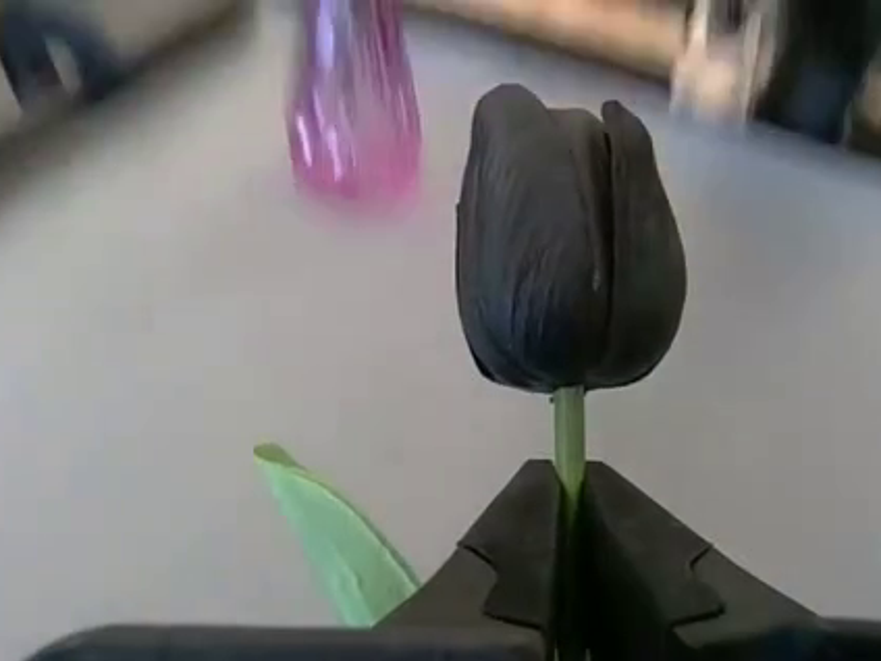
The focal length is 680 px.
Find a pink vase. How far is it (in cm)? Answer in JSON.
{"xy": [352, 104], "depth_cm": 31.3}
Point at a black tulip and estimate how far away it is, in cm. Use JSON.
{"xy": [570, 248], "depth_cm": 9.4}
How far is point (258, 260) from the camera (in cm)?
31.2
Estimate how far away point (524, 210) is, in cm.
9.6
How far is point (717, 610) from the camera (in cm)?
6.1
